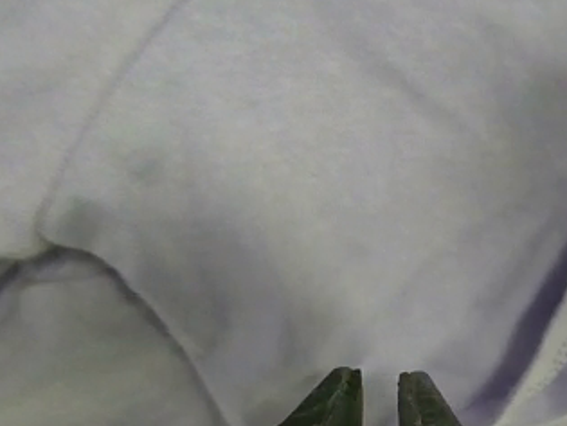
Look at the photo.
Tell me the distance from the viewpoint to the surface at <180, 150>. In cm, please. 14.1 cm.
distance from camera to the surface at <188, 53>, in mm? 142 mm.
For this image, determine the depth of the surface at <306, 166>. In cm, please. 14.9 cm.
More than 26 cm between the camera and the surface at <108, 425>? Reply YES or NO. NO.
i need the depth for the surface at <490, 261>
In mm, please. 165 mm.
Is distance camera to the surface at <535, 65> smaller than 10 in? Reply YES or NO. YES.
